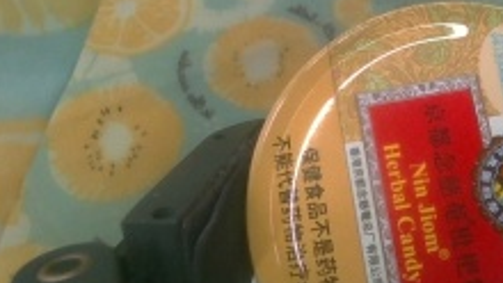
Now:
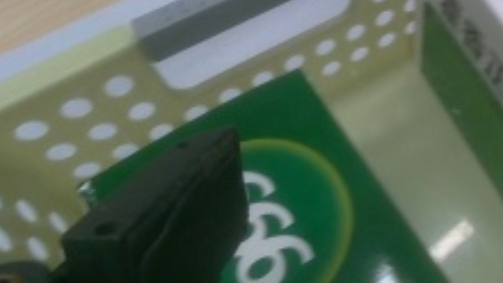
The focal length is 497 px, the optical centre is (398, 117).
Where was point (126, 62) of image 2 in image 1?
out of view
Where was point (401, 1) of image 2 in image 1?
out of view
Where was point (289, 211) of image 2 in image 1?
out of view
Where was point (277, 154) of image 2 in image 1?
out of view
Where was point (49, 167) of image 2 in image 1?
out of view
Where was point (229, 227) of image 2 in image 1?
on the gripper
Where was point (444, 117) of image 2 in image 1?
out of view
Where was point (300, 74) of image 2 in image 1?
out of view
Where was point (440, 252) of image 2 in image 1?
out of view
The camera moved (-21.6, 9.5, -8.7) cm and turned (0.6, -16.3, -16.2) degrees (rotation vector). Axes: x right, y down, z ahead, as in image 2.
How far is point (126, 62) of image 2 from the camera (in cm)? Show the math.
Match in image 1: out of view, so can't triangulate
Depth: about 17.0 cm
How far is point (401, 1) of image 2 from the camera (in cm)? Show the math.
Match in image 1: out of view, so can't triangulate
Depth: about 22.2 cm
